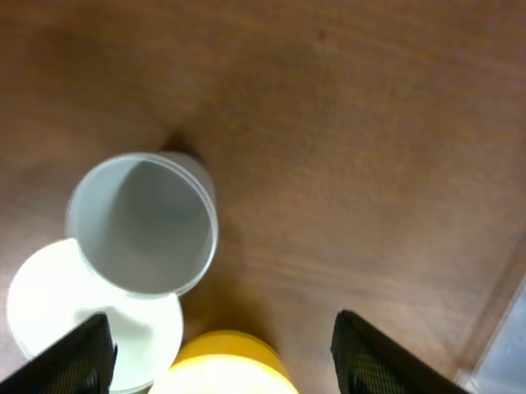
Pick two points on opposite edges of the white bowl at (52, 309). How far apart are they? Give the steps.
Actual size ≈ 12.6 cm
Opposite edges: (12, 279), (170, 363)
Size in the image = √((170 - 12)² + (363 - 279)²) = 179 px
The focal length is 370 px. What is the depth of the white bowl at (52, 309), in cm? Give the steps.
Distance from the camera = focal length × actual size / size in the image = 370 × 12.6 / 179 = 26.0 cm
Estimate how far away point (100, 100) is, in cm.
25.6
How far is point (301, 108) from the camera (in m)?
0.247
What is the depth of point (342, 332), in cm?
8.9
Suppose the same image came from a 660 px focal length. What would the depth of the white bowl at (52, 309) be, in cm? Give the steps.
Distance from the camera = focal length × actual size / size in the image = 660 × 12.6 / 179 = 46.5 cm
